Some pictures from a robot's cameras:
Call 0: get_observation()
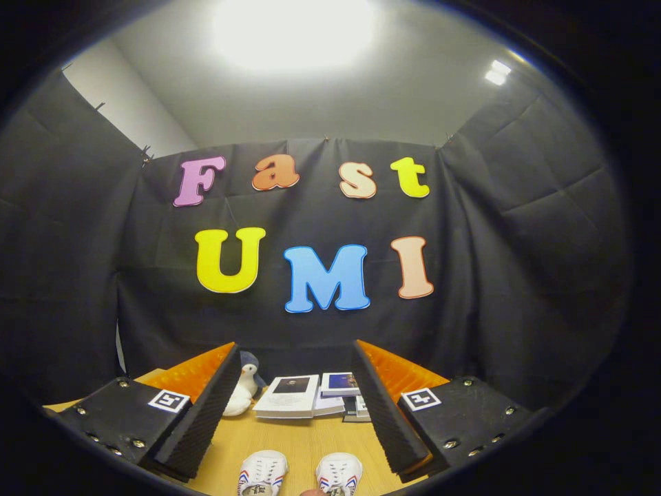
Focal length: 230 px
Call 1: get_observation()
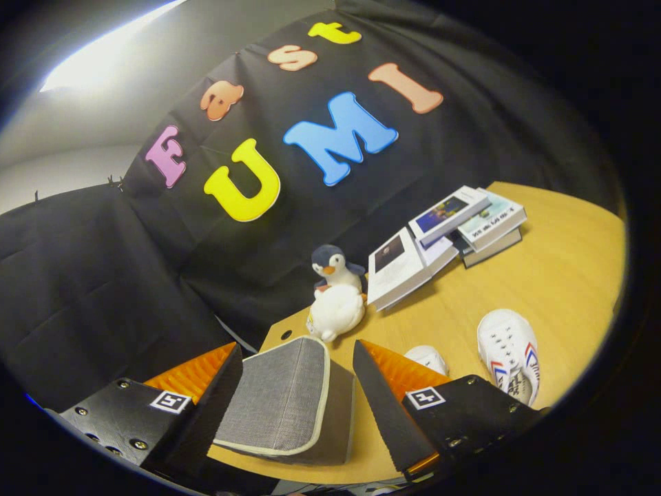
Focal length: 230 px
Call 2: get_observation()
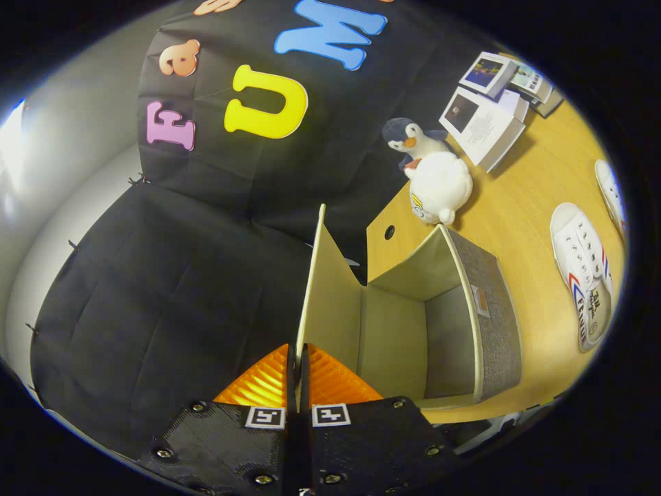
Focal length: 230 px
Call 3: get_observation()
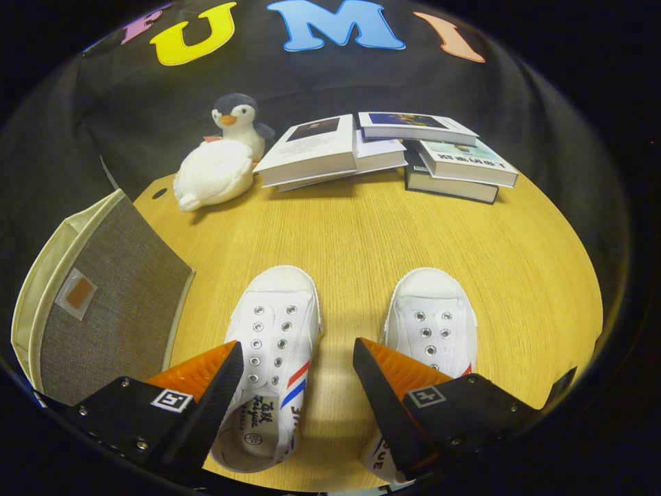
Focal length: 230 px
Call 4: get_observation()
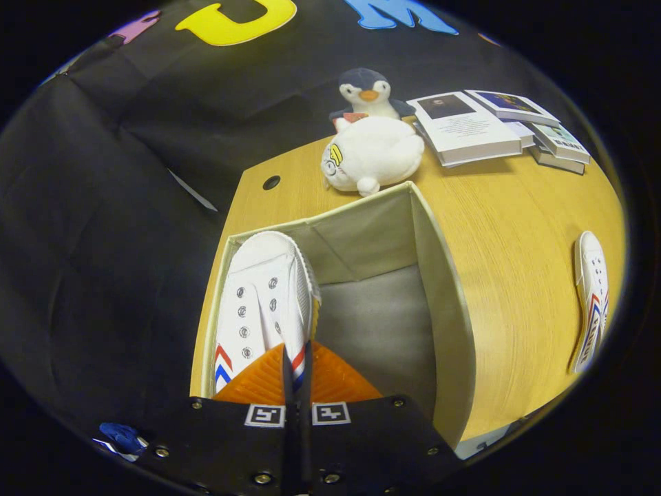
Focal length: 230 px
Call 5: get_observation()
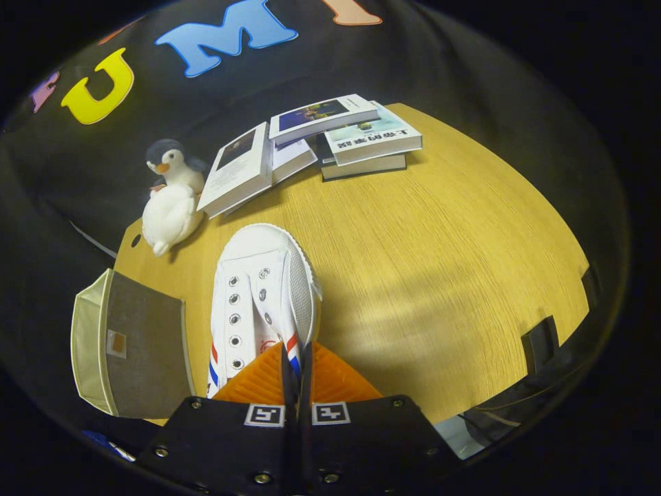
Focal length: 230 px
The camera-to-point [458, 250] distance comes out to twenty-eight centimetres.
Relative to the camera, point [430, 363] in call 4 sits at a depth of twenty-three centimetres.
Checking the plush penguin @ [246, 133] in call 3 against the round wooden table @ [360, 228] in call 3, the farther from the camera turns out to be the plush penguin.
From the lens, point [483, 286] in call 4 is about twenty-six centimetres away.
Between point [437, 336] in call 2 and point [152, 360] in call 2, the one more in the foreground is point [437, 336] in call 2.
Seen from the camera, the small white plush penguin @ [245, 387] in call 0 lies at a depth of fifty-four centimetres.
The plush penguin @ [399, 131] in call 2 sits forty-six centimetres from the camera.
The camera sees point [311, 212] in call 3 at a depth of thirty-five centimetres.
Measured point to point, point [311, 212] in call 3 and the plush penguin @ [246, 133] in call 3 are twenty-eight centimetres apart.
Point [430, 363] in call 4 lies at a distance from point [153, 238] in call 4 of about eighty-five centimetres.
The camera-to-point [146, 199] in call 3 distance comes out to fifty-four centimetres.
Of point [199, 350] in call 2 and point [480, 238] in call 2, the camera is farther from point [199, 350] in call 2.
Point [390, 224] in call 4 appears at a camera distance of twenty-one centimetres.
